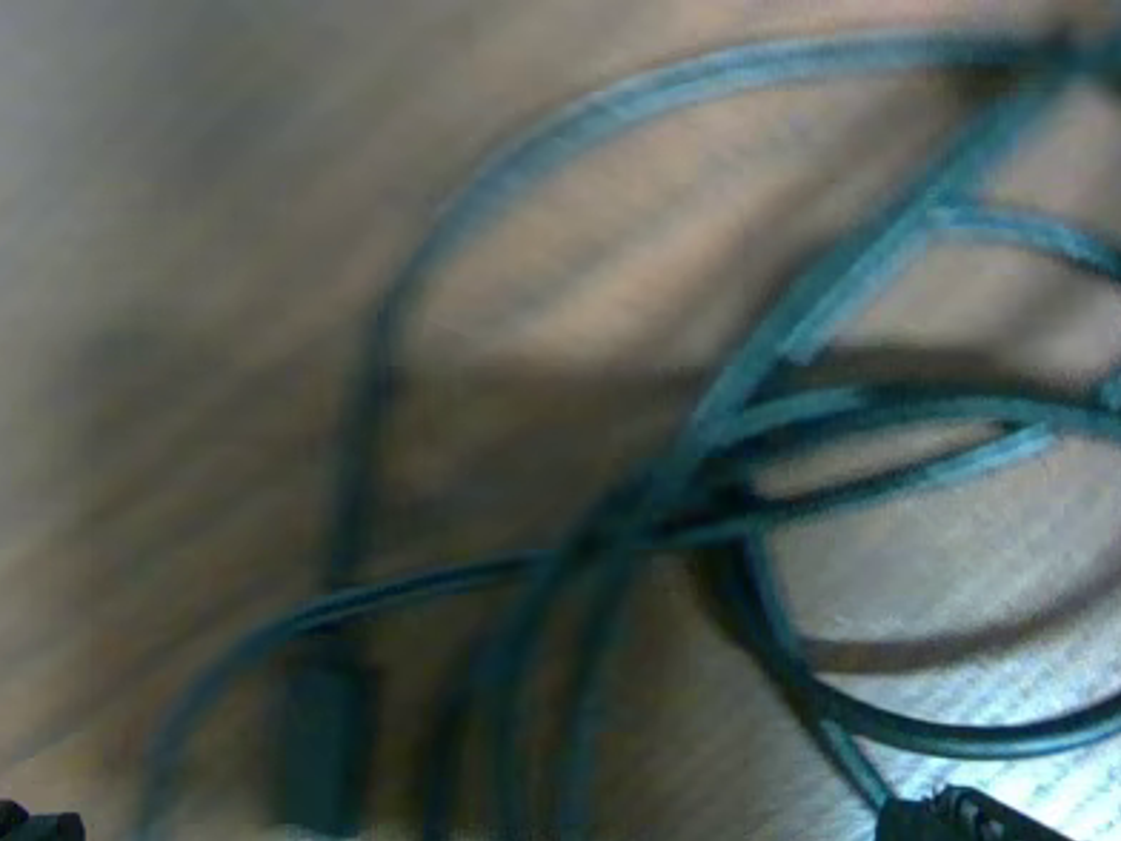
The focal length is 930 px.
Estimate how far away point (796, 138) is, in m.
0.14
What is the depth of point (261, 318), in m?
0.16
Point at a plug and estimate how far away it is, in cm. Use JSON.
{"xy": [327, 713], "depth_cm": 14.5}
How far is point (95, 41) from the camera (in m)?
0.17
